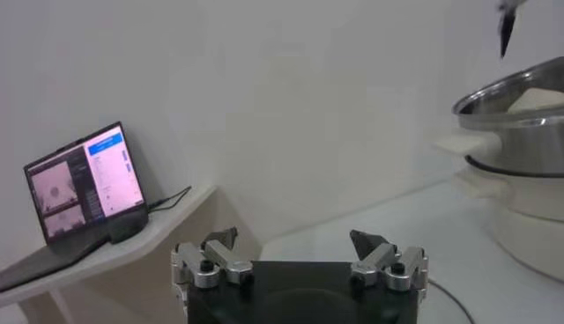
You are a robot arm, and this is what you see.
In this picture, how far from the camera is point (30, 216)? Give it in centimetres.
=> 88.2 centimetres.
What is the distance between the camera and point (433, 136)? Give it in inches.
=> Depth: 26.9 inches.
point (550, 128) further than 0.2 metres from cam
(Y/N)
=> Y.
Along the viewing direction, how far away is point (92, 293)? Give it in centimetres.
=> 87.9 centimetres, roughly.
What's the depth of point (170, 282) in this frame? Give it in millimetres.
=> Close to 842 millimetres.
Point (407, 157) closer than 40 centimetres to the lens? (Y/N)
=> N.
